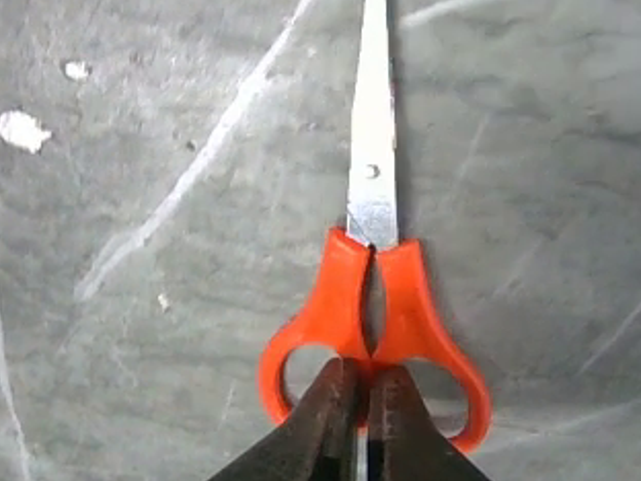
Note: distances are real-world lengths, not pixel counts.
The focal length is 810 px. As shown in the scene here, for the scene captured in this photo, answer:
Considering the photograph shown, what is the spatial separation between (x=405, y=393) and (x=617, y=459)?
2.26 inches

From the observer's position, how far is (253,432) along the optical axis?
165 mm

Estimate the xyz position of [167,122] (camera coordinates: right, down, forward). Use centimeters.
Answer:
(-2.4, -1.9, 13.5)

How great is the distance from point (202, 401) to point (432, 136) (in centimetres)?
7.3

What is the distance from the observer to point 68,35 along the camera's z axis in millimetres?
130

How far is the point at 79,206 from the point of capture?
0.476 feet

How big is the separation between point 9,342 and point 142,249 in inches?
1.49

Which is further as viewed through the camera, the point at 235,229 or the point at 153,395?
the point at 153,395

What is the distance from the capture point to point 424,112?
12.6 cm

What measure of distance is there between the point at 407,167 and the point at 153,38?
4.4cm

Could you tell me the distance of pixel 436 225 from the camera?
0.14m

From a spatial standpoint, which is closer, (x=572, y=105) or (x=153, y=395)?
(x=572, y=105)

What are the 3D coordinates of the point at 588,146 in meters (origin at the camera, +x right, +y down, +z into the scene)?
(0.042, -0.015, 0.124)

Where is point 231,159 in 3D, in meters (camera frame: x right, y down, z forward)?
(-0.014, -0.013, 0.136)

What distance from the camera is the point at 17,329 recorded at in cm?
16.1

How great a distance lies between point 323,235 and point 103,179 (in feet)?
0.13

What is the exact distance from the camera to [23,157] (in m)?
0.14

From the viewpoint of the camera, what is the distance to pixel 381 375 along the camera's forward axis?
0.14 meters

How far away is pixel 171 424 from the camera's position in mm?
167

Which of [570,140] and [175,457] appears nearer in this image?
[570,140]

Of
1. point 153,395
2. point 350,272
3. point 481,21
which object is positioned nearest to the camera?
point 481,21

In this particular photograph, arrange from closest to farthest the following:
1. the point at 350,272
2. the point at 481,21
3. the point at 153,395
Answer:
the point at 481,21 < the point at 350,272 < the point at 153,395

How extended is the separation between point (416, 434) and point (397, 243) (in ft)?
0.14
